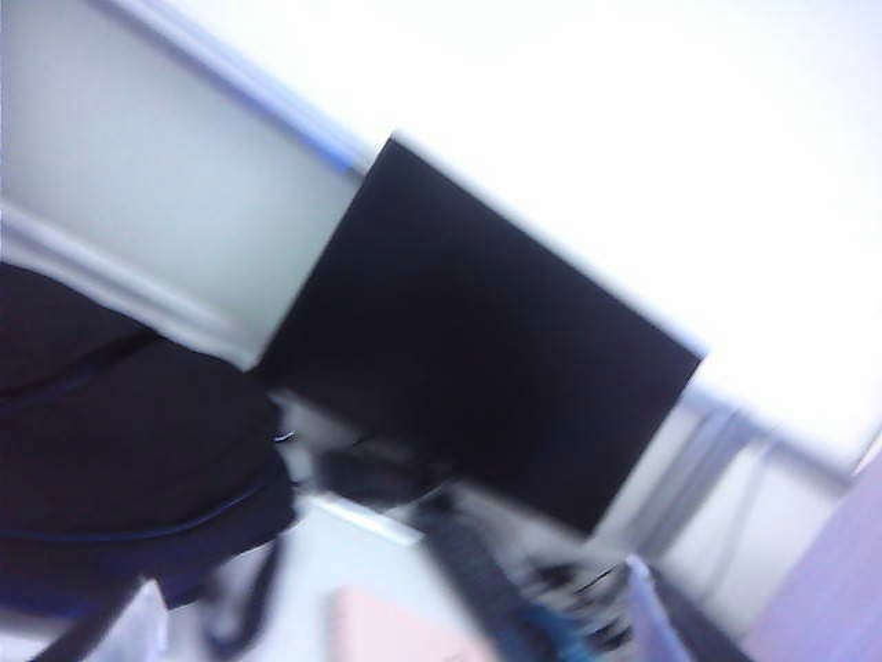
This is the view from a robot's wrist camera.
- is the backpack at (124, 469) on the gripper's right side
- No
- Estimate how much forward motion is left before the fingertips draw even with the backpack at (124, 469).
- 10.1 inches
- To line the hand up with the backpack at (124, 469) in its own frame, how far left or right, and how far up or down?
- Left: 8.3 inches, down: 8.0 inches
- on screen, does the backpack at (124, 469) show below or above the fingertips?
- Above
